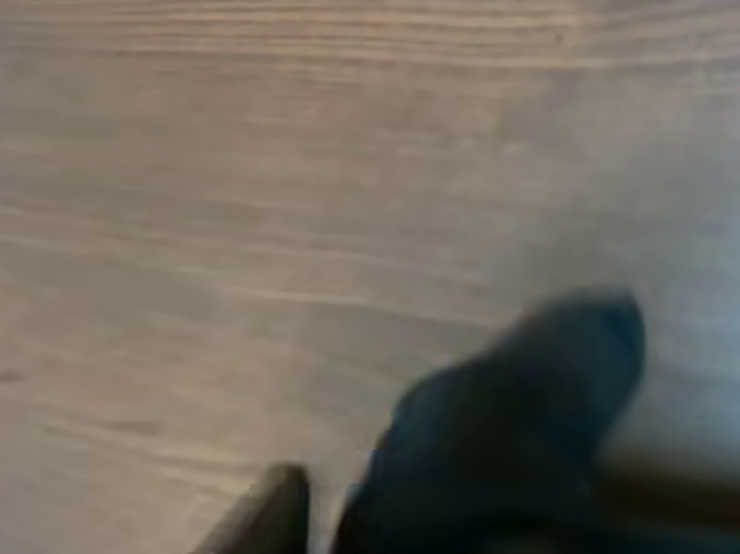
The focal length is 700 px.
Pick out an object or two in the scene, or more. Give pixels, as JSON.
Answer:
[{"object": "shirt", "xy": [504, 435]}]

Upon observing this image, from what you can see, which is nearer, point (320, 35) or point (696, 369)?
point (696, 369)

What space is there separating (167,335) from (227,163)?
9.9 centimetres

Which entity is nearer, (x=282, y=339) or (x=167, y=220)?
(x=282, y=339)

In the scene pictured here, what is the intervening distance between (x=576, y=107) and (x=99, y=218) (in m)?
0.279

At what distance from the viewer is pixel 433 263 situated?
321mm

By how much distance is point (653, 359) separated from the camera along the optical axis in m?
0.275

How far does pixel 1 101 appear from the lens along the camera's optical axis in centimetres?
47.2

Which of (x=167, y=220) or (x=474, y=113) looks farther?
(x=167, y=220)

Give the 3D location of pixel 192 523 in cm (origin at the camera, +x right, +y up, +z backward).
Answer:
(-8.9, -12.3, -35.3)

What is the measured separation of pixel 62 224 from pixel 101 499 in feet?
0.542

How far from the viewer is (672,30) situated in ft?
0.955

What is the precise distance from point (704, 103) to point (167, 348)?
288mm

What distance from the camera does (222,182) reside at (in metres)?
0.380

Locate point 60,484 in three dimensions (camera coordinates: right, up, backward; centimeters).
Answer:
(-17.3, -11.6, -39.3)

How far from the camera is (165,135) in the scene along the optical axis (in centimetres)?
40.3

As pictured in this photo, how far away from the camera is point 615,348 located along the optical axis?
27.8cm

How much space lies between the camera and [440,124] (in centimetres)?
33.1
